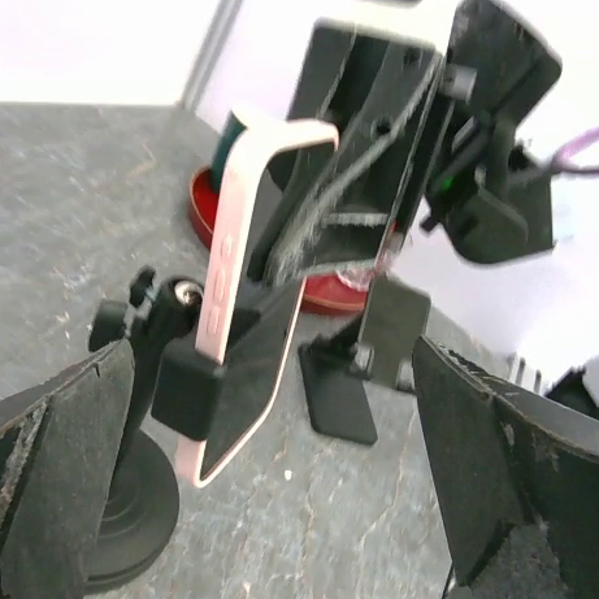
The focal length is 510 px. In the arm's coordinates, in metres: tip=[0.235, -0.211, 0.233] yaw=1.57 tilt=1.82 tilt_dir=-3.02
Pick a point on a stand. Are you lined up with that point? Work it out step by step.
Stand: pixel (143, 500)
Going straight down, the gripper lands: below the image
Error right in the image ~ 0.009 m
Error up in the image ~ 0.076 m
Image right, in the arm's axes = (cos(yaw), sin(yaw)) = (cos(1.57), sin(1.57)) = (0.001, 1.000)
Image up, in the arm's axes = (-sin(yaw), cos(yaw)) = (-1.000, 0.001)
Move = error right * image right + error up * image up = 0.009 * (0.001, 1.000) + 0.076 * (-1.000, 0.001) = (-0.076, 0.009) m
New position = tip + move = (0.235, -0.211) + (-0.076, 0.009) = (0.159, -0.202) m
Length of the move = sqrt((-0.076)**2 + 0.009**2) = 0.077 m
Lined up (within 0.02 m)? 0.077 >= 0.02, so no
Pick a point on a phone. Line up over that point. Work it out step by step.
Phone: pixel (259, 357)
Going straight down, the gripper lands: below the image
Error right in the image ~ 0.015 m
Error up in the image ~ 0.050 m
Image right, in the arm's axes = (cos(yaw), sin(yaw)) = (cos(1.57), sin(1.57)) = (0.001, 1.000)
Image up, in the arm's axes = (-sin(yaw), cos(yaw)) = (-1.000, 0.001)
Move = error right * image right + error up * image up = 0.015 * (0.001, 1.000) + 0.050 * (-1.000, 0.001) = (-0.050, 0.015) m
New position = tip + move = (0.235, -0.211) + (-0.050, 0.015) = (0.185, -0.196) m
Length of the move = sqrt((-0.050)**2 + 0.015**2) = 0.052 m
Lined up before the move (within 0.02 m)? 0.052 >= 0.02, so no
